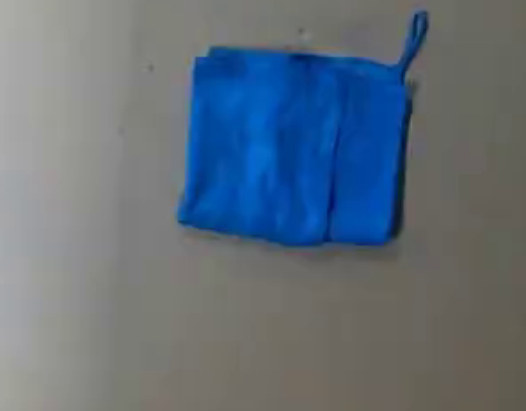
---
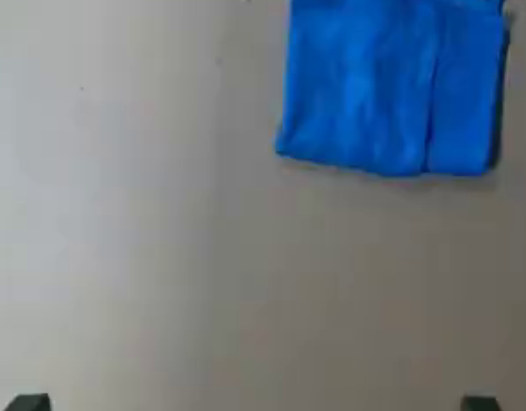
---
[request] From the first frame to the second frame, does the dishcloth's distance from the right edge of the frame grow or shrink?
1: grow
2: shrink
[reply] 2
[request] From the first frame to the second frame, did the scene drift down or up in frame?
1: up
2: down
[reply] 1
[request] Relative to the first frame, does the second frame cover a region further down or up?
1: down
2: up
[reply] 1
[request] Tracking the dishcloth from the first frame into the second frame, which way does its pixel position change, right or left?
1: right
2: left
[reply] 1
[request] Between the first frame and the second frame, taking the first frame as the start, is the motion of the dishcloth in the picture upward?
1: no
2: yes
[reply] 2
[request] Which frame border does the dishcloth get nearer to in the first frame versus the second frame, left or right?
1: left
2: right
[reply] 1
